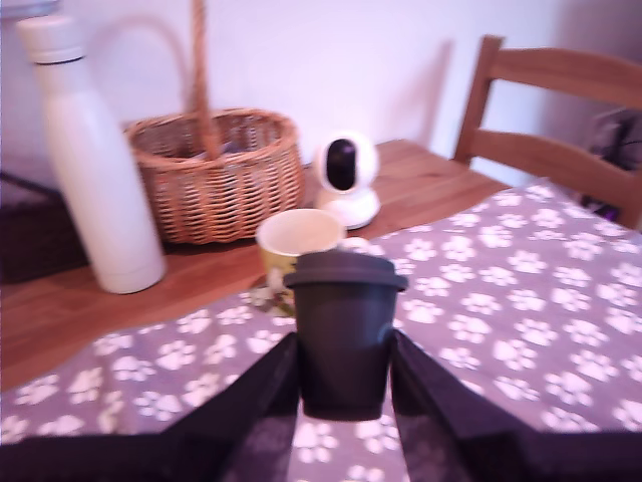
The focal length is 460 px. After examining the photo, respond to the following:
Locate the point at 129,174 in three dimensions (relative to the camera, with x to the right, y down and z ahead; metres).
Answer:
(-0.174, -0.062, 0.421)

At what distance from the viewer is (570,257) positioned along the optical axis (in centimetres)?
50.2

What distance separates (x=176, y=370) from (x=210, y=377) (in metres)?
0.030

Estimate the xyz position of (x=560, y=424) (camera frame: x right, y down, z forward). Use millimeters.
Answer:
(172, 131, 328)

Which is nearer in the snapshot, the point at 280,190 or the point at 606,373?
the point at 606,373

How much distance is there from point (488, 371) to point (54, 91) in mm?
409

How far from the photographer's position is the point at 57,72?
0.349 m

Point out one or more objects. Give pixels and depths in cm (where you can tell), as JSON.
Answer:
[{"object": "wooden chair", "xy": [564, 162]}, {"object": "wicker basket", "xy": [216, 171], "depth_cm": 48.9}, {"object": "floral mug", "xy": [298, 242]}, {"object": "white bottle", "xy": [95, 171], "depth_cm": 39.4}, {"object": "dark capsule", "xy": [343, 332], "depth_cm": 11.3}]

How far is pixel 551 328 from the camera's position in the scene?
0.412 meters

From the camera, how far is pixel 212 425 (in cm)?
8.3

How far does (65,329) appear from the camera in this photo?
0.438m

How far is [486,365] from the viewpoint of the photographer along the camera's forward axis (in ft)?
1.245

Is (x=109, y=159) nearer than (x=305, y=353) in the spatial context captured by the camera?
No

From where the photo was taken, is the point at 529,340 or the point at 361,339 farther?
the point at 529,340

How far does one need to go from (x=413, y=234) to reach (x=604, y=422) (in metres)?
0.274

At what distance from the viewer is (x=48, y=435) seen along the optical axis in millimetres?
320

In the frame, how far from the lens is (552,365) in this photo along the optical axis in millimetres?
378

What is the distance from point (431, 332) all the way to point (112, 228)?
0.311m
